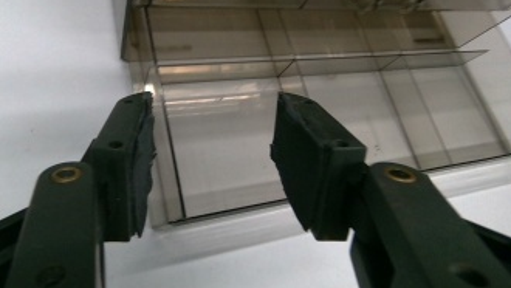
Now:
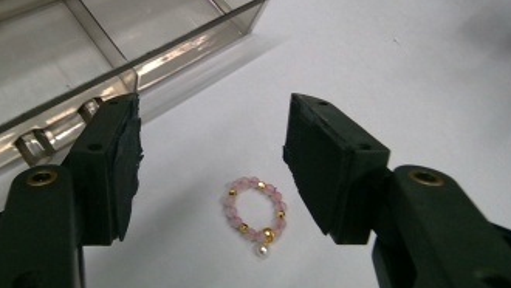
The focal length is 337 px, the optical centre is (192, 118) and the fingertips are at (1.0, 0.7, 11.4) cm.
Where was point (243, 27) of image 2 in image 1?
[508, 147]
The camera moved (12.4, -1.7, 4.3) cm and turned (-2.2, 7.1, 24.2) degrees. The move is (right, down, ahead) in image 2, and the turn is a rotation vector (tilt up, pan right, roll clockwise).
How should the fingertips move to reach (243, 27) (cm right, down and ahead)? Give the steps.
Match in image 1: (508, 147)
Lens distortion: small
Without the rotation = (508, 147) rotated by (2.2, -7.1, -24.2) degrees = (423, 21)
Parallax in x = 423 − 243 = 180 px
Pixels from centre = 423 − 192 = 231 px
Depth = (focal length × move right − pixels from centre × move ahead) / parallax = (337 × 12.4 − 231 × 4.3) / 180 = (4178.8 − 993.3) / 180 = 3185.5 / 180 = 17.7 cm
Right of the camera = (x − centre x) × depth / focal length = (243 − 192) × 17.7 / 337 = 2.7 cm
Down from the camera = (y − centre y) × depth / focal length = (27 − 118) × 17.7 / 337 = -4.8 cm
From the fingertips = (right, down, depth) − fingertips = (2.7, -4.8, 17.7) − (1.0, 0.7, 11.4) = (1.7, -5.5, 6.3) cm
Between the fingers? no
